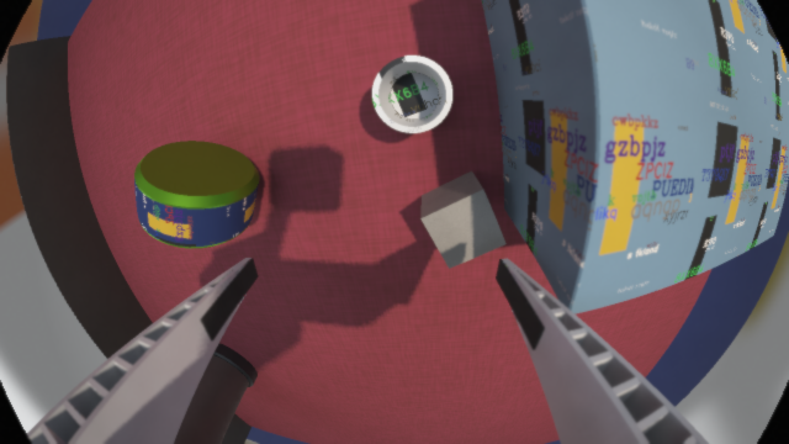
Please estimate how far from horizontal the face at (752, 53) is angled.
0 deg
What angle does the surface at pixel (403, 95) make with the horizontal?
0 deg
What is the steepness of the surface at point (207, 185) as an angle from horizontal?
90 deg
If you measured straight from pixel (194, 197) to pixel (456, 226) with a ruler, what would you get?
14 cm
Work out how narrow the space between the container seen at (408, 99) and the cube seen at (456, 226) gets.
4 cm
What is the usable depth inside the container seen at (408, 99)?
3 cm
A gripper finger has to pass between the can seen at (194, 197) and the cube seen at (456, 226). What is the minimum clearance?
10 cm
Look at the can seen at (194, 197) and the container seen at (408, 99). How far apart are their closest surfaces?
8 cm
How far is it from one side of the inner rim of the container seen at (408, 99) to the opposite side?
3 cm
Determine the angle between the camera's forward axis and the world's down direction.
27 deg
